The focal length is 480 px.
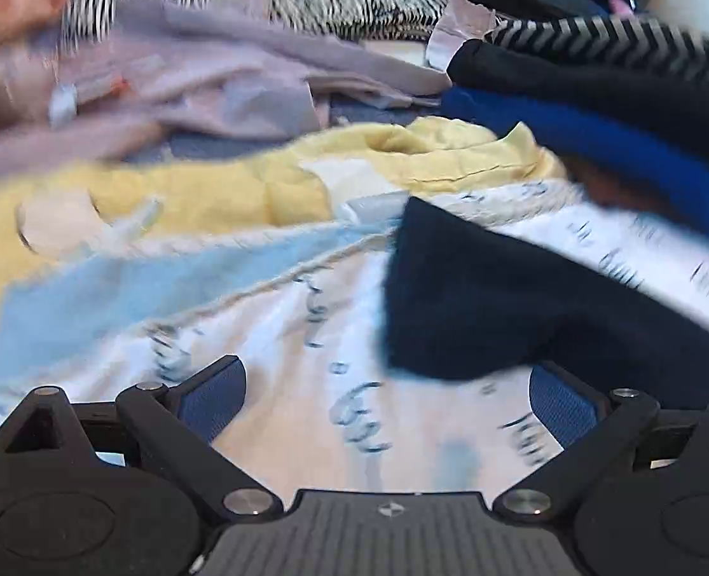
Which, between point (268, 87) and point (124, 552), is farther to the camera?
point (268, 87)

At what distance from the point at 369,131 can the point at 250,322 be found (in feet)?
0.58

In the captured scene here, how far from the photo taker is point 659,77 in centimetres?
30.8

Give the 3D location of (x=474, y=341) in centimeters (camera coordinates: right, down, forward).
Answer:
(5.5, 2.5, 21.2)

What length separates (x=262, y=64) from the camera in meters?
0.35

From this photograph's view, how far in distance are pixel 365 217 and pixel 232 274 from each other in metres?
0.08

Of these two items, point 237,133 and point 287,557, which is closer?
point 287,557

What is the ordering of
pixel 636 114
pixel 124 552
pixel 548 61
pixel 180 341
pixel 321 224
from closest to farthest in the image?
1. pixel 124 552
2. pixel 180 341
3. pixel 321 224
4. pixel 636 114
5. pixel 548 61

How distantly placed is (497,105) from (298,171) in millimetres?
211

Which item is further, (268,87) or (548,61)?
(548,61)

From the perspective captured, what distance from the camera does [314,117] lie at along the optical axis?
1.087 ft

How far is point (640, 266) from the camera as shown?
0.29 metres

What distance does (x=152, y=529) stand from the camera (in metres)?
0.05

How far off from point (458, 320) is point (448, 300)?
0.01 m

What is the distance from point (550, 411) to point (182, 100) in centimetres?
32.1

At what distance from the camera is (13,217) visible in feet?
0.64

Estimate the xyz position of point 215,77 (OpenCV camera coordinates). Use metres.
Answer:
(-0.111, -0.160, 0.331)

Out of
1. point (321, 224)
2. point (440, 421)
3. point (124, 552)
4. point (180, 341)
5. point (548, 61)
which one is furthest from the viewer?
point (548, 61)

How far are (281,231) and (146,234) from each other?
0.215 ft

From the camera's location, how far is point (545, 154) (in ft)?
1.09

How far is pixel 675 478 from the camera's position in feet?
0.18

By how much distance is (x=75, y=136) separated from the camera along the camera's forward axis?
27.3 cm

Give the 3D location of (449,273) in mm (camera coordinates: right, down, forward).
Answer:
(47, -7, 229)
